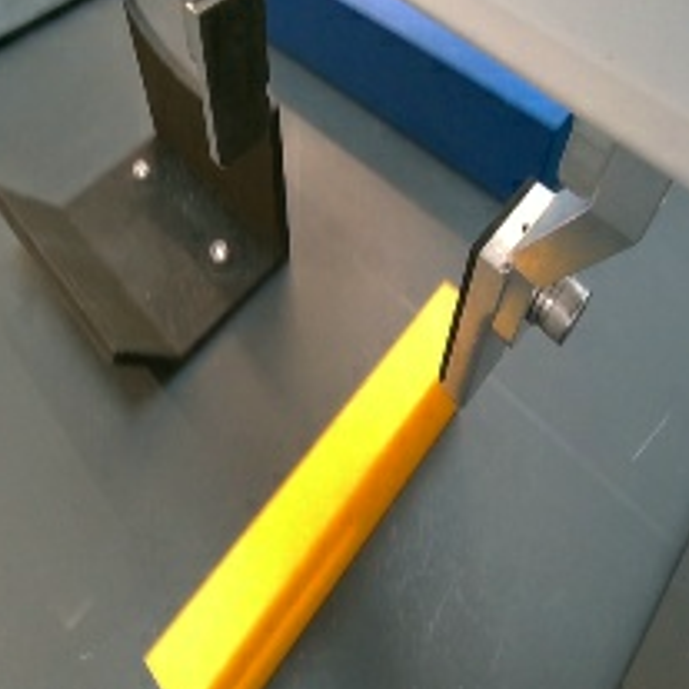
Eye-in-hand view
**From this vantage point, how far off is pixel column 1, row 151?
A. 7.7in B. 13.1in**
B.

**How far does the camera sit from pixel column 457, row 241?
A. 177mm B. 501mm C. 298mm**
C.

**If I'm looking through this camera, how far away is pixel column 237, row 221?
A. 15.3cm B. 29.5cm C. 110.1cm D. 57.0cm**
B.

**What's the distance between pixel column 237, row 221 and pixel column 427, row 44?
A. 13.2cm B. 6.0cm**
A.

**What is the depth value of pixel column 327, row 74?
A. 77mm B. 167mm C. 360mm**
C.

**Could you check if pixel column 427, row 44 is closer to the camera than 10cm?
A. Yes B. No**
B.

